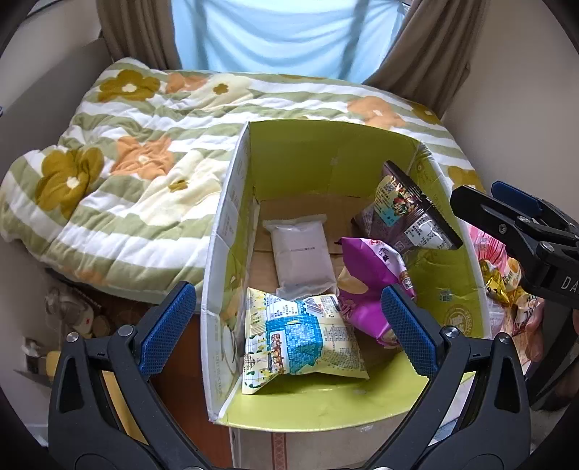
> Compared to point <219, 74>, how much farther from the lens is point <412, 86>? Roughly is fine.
That's about 20 cm.
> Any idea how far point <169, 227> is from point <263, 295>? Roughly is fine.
It comes to 37 cm.
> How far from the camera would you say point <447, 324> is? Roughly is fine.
Looks like 19 cm.
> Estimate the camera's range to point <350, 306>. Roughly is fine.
21 cm or so.
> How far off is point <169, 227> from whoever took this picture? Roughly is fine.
Around 49 cm.
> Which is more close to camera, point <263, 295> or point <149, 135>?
Point <263, 295> is in front.
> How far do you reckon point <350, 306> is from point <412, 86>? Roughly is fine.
That's roughly 145 cm.
